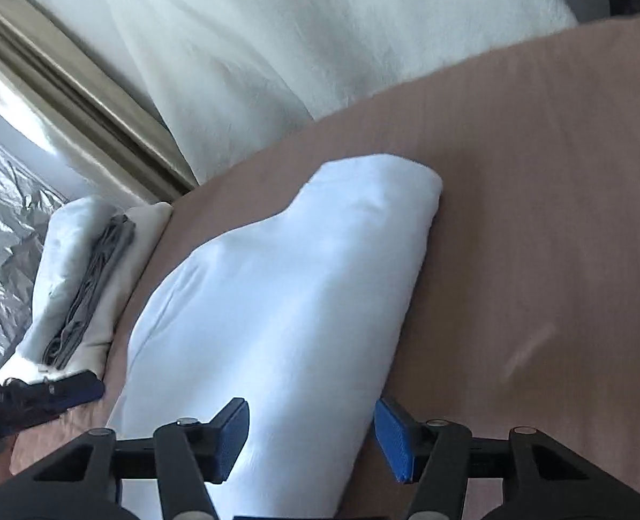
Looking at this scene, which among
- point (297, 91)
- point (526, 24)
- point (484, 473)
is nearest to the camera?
point (484, 473)

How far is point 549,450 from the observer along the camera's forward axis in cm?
7.2

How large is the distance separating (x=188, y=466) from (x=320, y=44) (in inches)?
24.56

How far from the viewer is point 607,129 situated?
18.9cm

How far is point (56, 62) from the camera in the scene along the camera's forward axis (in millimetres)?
868

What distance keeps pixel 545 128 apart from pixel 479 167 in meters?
0.056

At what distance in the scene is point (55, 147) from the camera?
3.054 feet

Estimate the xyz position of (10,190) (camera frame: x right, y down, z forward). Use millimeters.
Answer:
(-969, -264, 972)

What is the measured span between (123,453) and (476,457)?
3.34 inches

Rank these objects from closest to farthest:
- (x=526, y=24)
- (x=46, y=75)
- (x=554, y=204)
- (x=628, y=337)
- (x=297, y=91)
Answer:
(x=628, y=337), (x=554, y=204), (x=526, y=24), (x=297, y=91), (x=46, y=75)

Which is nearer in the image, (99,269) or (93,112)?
(99,269)

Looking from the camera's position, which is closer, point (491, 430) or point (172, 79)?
point (491, 430)

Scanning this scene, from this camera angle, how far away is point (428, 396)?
6.26 inches

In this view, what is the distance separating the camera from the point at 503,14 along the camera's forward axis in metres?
0.399

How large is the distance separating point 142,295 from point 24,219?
88.2 cm

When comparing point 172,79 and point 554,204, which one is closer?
point 554,204

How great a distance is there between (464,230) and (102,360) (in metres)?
0.462

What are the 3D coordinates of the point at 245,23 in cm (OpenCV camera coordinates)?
(-11.5, -38.5, 55.3)

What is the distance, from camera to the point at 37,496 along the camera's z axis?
4.8cm

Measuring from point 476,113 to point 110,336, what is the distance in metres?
0.499

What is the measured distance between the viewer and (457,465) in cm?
7.0

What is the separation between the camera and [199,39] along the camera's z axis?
59.4cm

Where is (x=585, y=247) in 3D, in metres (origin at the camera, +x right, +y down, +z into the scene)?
(0.124, -0.011, 0.156)
